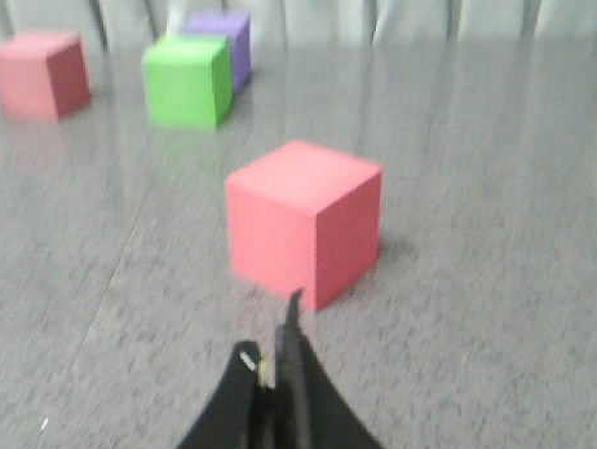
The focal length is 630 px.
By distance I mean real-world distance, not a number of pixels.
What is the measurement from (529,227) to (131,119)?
0.355 meters

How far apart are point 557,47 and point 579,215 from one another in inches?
14.92

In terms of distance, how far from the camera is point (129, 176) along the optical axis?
47.8 centimetres

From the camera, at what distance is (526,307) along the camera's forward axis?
0.338 meters

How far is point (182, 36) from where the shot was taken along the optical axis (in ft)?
1.928

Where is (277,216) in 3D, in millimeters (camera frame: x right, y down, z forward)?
(-11, -4, 323)

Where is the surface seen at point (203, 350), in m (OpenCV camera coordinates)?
(-0.047, 0.062, 0.313)

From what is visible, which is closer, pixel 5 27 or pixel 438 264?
pixel 438 264

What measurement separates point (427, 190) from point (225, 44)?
0.240 meters

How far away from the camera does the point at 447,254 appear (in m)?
0.382

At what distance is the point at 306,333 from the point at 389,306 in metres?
0.049

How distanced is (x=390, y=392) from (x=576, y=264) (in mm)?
151

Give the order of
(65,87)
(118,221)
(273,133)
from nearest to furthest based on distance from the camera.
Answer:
1. (118,221)
2. (273,133)
3. (65,87)

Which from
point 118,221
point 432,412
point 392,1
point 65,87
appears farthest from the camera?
point 392,1

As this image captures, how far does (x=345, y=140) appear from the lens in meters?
0.530

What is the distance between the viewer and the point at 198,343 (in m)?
0.316

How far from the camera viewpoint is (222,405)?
0.290 feet

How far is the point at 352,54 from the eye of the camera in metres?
0.725

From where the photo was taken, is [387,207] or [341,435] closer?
[341,435]

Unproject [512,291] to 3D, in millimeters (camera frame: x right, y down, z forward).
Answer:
(114, 36, 349)

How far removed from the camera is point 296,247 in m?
0.323

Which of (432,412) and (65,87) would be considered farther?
(65,87)

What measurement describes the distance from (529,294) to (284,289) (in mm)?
129
